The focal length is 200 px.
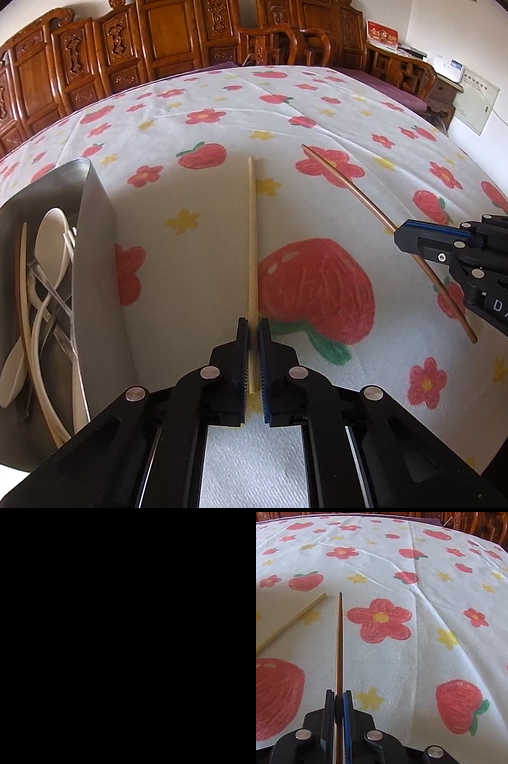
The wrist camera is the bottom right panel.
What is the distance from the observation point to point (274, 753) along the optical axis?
0.056 metres

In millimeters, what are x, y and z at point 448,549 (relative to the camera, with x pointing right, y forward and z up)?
(154, 383, 193)

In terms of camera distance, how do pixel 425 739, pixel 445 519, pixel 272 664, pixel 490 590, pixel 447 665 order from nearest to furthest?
pixel 425 739
pixel 272 664
pixel 447 665
pixel 490 590
pixel 445 519

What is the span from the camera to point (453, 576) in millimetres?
293

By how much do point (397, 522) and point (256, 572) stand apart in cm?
41.9

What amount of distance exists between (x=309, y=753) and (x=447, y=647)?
0.160 metres

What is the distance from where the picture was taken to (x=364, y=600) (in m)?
0.225

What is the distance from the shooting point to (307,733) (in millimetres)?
72

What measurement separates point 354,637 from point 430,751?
134 mm

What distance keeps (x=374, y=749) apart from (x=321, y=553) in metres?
0.329

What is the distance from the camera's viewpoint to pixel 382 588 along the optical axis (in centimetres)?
24.6

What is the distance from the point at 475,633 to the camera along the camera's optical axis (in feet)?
0.684

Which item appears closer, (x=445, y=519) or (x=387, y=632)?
(x=387, y=632)

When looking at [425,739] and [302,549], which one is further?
[302,549]

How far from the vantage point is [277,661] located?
0.516 ft

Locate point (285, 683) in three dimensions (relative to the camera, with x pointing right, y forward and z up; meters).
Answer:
(-0.079, 0.144, -0.038)

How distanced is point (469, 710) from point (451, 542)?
41.8 cm

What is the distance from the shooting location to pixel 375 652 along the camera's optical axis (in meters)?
0.176

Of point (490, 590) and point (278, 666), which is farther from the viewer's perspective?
point (490, 590)

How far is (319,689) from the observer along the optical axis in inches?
5.73

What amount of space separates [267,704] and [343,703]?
7.5 centimetres

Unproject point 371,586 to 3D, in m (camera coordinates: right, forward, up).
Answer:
(-0.012, 0.246, 0.065)

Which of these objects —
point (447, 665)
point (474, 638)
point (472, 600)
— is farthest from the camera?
point (472, 600)
